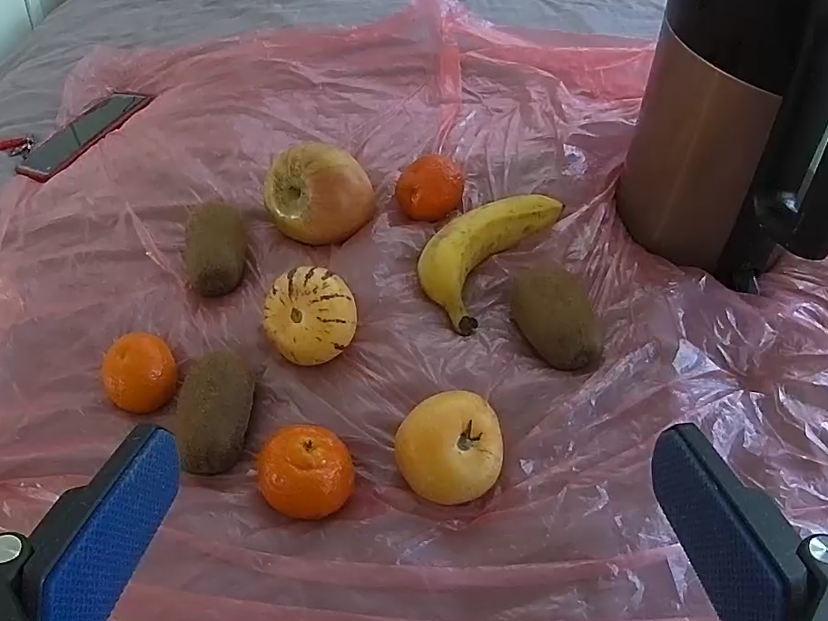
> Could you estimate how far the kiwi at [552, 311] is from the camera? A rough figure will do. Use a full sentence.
In camera coordinates, the kiwi at [552, 311] has a depth of 12 inches.
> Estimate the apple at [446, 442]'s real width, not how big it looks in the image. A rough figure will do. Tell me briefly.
In reality, the apple at [446, 442] is 2 inches wide.
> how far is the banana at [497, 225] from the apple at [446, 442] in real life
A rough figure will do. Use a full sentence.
The segment joining the apple at [446, 442] and the banana at [497, 225] has a length of 6 inches.
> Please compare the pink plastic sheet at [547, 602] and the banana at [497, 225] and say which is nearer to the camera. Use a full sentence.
Depth-wise, of the pink plastic sheet at [547, 602] and the banana at [497, 225], the nearer is the pink plastic sheet.
